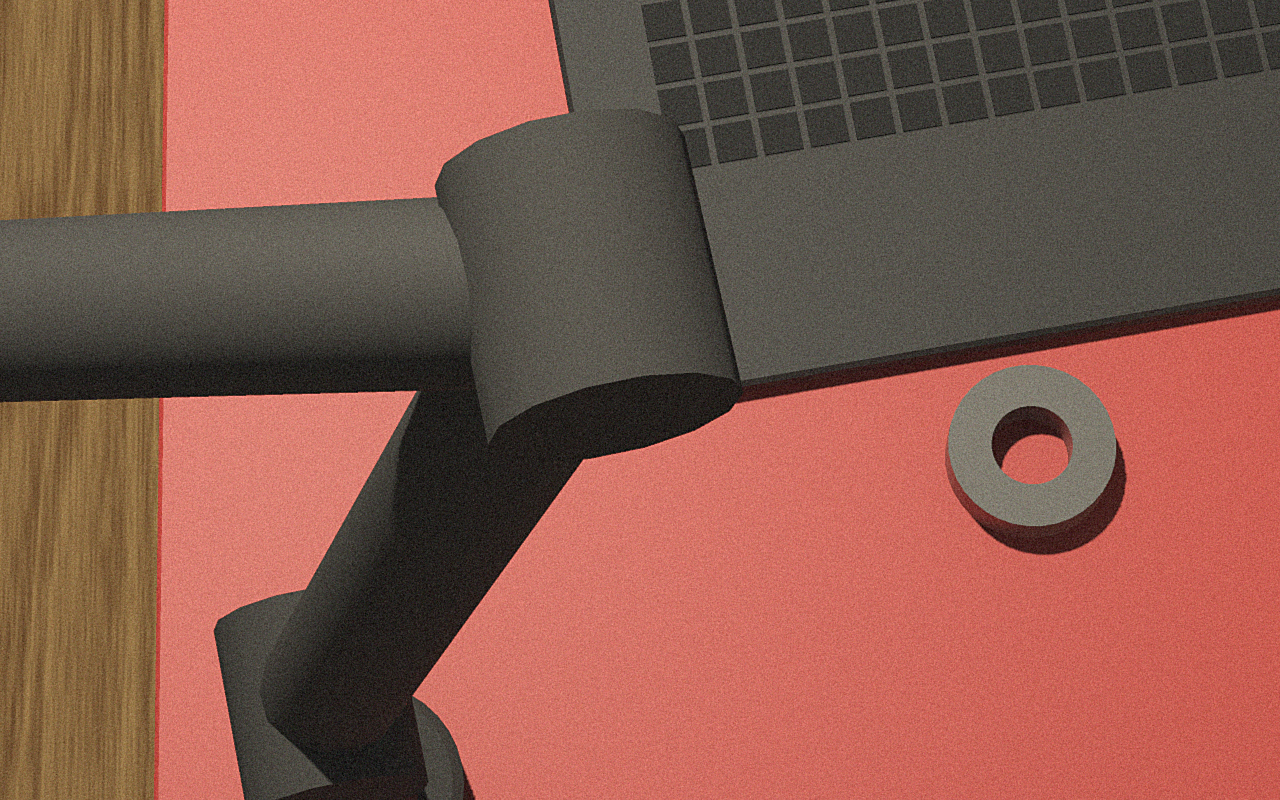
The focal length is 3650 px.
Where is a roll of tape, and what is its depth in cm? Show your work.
Location: (1051, 408)
Endpoints: (1002, 533), (1057, 369)
Span in the image = √((1057 - 1002)² + (533 - 369)²) = 173 px
Actual span ≈ 6.9 cm
Depth = focal length · actual span / span in the image = 3650 · 6.9 / 173 = 145.6 cm
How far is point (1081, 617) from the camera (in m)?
1.434
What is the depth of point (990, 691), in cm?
142.5
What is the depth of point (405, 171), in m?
1.490
